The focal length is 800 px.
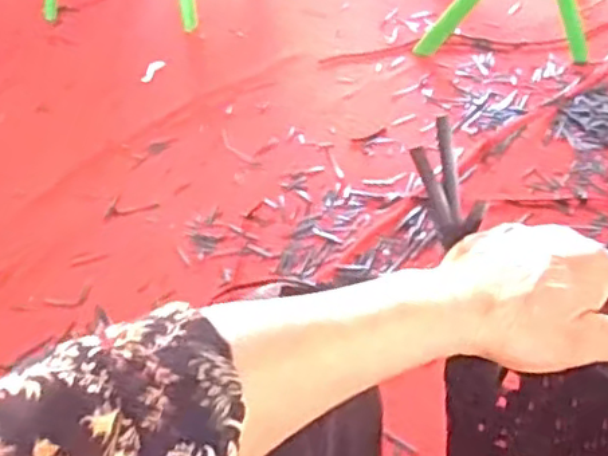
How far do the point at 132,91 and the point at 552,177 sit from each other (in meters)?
0.916

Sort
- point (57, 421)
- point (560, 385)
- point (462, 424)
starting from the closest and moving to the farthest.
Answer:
point (57, 421) < point (560, 385) < point (462, 424)

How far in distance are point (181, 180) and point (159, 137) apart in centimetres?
14.9

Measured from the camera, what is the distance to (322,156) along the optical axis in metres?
1.525

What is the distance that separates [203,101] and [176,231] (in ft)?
1.328

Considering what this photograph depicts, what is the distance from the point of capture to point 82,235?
1447 mm

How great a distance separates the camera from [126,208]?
1487 millimetres

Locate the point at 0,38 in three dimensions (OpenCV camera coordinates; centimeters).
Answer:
(-72.4, -46.1, 196.7)

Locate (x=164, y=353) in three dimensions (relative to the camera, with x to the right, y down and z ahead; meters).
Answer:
(-0.051, 0.046, 0.316)

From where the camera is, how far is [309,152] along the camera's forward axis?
153.8 centimetres

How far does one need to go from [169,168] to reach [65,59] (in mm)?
529

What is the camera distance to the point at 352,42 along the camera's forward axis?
1817mm

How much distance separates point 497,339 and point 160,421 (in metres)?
0.150

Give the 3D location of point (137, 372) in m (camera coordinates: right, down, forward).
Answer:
(-0.059, 0.051, 0.308)

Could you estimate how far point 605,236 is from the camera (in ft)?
4.320

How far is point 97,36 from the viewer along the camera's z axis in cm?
194.1

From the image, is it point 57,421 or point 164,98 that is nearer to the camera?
point 57,421

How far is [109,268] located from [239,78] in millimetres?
596

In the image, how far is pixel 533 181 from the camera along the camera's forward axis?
55.90 inches

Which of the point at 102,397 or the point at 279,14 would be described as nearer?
the point at 102,397

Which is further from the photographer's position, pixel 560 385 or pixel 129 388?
pixel 560 385

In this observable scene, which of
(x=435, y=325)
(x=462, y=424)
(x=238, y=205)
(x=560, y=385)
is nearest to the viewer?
(x=435, y=325)

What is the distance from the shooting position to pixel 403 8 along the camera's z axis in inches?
75.76
